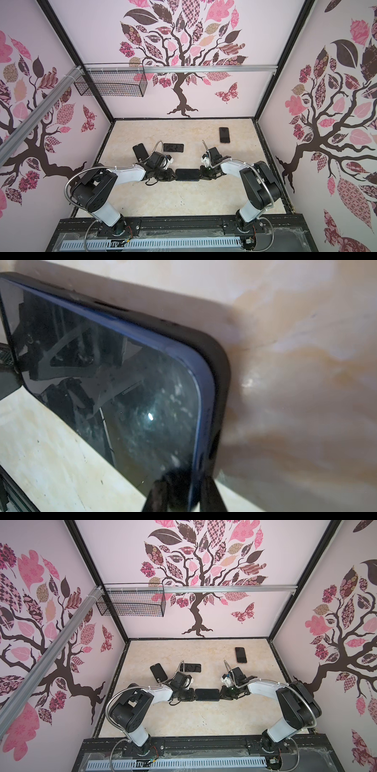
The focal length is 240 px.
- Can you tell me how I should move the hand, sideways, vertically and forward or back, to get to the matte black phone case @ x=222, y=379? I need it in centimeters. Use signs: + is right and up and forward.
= (+1.4, +4.5, +0.5)
